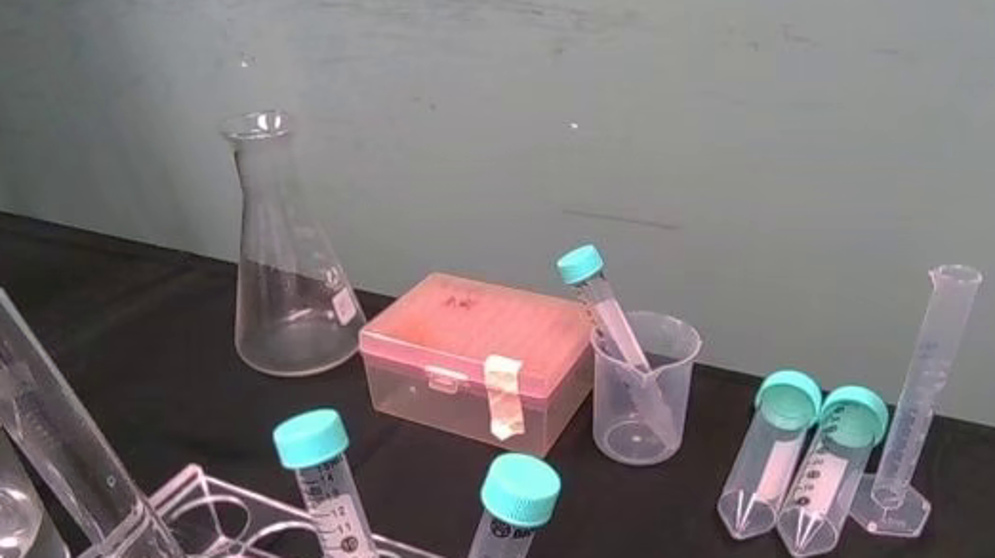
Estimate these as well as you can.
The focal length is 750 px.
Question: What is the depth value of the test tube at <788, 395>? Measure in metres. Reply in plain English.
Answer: The estimated depth of the test tube at <788, 395> from the camera is 0.417 metres.

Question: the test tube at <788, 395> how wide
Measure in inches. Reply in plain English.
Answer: The real-world width of the test tube at <788, 395> is close to 1.2 inches.

